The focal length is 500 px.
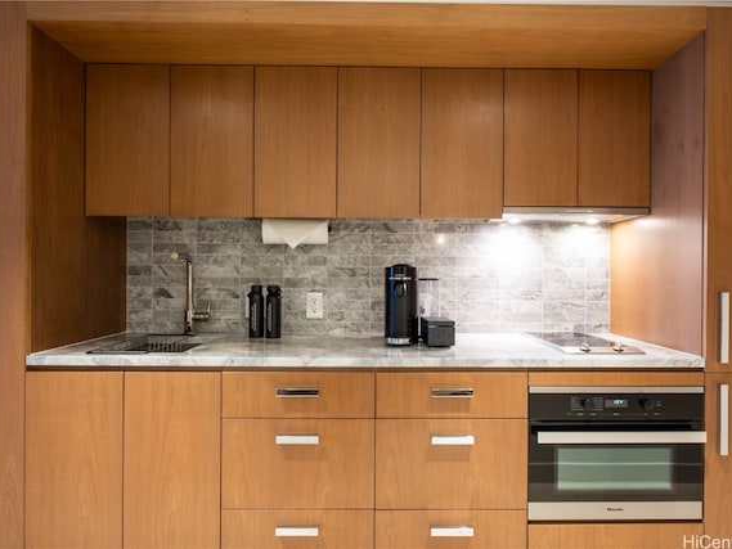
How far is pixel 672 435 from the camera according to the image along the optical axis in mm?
1811

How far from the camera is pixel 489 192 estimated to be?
7.14 feet

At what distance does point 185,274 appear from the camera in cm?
252

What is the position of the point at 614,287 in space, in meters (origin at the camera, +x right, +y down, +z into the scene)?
(1.25, 0.06, 2.50)

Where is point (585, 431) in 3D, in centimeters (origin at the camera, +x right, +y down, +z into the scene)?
(80, 57, 182)

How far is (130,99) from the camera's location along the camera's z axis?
2.20 metres

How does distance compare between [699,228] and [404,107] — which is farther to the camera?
[404,107]

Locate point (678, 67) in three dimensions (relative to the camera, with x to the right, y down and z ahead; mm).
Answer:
(1257, -833, 1998)

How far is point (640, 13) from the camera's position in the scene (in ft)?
6.03

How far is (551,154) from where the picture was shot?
2.18 metres

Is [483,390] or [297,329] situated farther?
[297,329]

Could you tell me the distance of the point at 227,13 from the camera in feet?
6.06

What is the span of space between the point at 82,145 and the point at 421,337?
168cm

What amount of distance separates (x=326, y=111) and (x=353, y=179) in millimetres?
315

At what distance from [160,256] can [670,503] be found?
2448mm

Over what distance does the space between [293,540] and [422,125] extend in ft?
5.67

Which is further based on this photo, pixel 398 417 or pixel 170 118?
pixel 170 118

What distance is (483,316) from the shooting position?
252 cm

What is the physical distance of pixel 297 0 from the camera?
6.02ft

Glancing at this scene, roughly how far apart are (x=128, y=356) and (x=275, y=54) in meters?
1.32

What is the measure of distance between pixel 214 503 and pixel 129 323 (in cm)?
111
